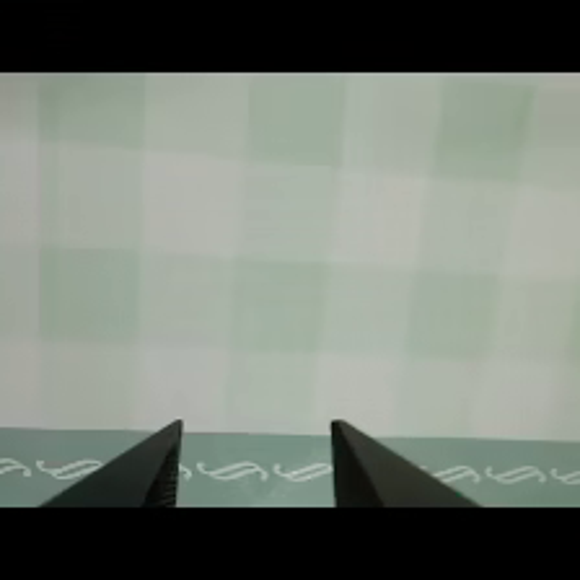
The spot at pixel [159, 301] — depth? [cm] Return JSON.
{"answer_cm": 25.9}
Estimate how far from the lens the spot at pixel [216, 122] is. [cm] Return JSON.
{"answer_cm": 24.4}
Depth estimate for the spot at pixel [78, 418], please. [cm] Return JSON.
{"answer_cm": 26.7}
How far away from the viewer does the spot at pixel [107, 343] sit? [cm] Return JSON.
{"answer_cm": 26.0}
